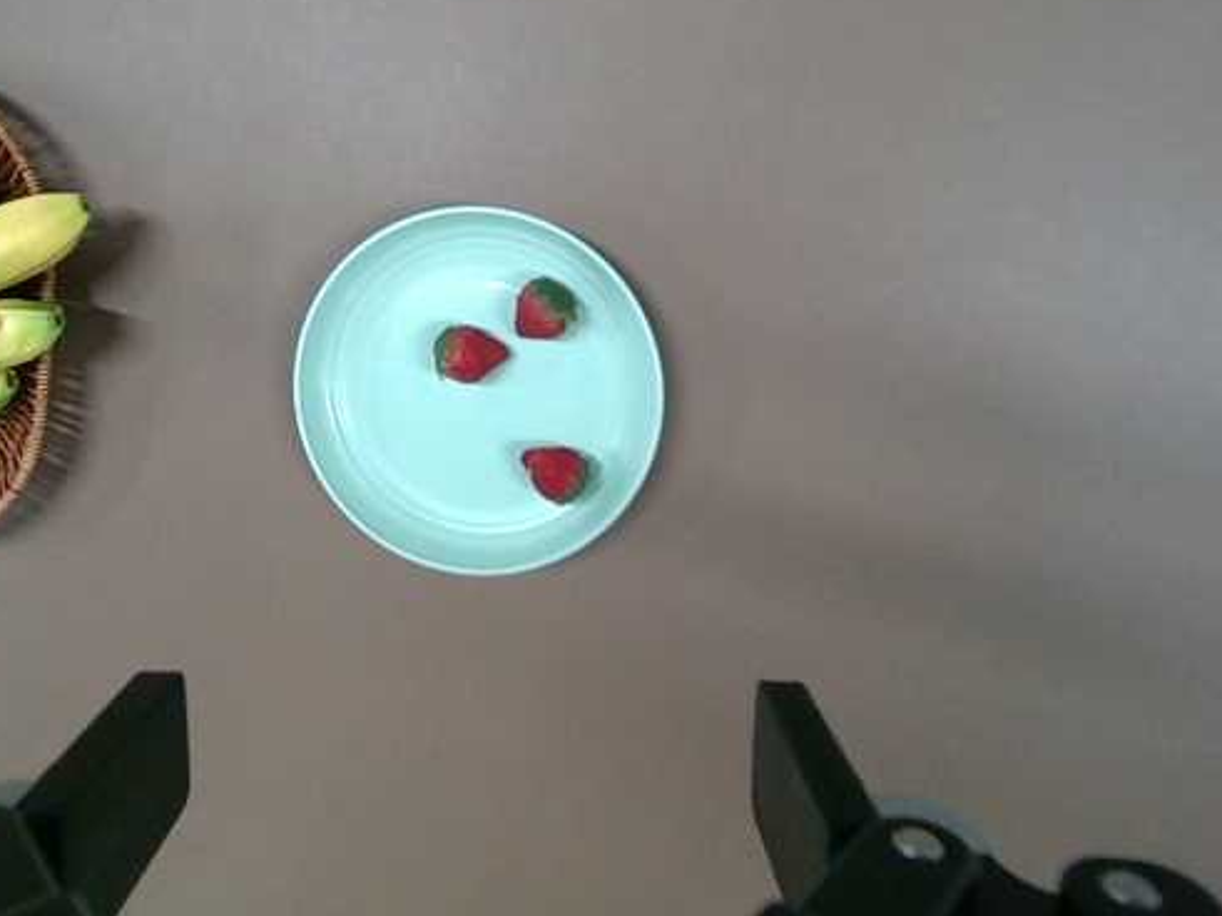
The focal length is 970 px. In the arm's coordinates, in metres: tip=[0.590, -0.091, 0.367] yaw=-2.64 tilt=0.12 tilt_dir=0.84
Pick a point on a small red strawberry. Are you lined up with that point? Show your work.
Small red strawberry: at (466, 354)
Going straight down, the gripper lands at: (590, 400)
Gap right in the picture ≈ -0.063 m
Gap up in the picture ≈ 0.028 m
Picture right, in the arm's axes = (cos(yaw), sin(yaw)) = (cos(-2.64), sin(-2.64)) = (-0.877, -0.481)
Picture up, in the arm's axes = (-sin(yaw), cos(yaw)) = (0.481, -0.877)
Move = gap right × picture right + gap up × picture up = -0.063 × (-0.877, -0.481) + 0.028 × (0.481, -0.877) = (0.069, 0.006) m
Goal = tip + move = (0.590, -0.091) + (0.069, 0.006) = (0.659, -0.085) m
Distance to move = √(0.069² + 0.006²) = 0.069 m
Lined up (within 0.02 m)? 0.069 ≥ 0.02, so no
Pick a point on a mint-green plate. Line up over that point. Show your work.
Mint-green plate: at (411, 449)
Going straight down, the gripper lands at: (590, 400)
Gap right in the picture ≈ -0.100 m
Gap up in the picture ≈ -0.028 m
Picture right, in the arm's axes = (cos(yaw), sin(yaw)) = (cos(-2.64), sin(-2.64)) = (-0.877, -0.481)
Picture up, in the arm's axes = (-sin(yaw), cos(yaw)) = (0.481, -0.877)
Move = gap right × picture right + gap up × picture up = -0.100 × (-0.877, -0.481) + (-0.028) × (0.481, -0.877) = (0.074, 0.073) m
Goal = tip + move = (0.590, -0.091) + (0.074, 0.073) = (0.664, -0.018) m
Distance to move = √(0.074² + 0.073²) = 0.104 m
Lined up already (within 0.02 m)? 0.104 ≥ 0.02, so no
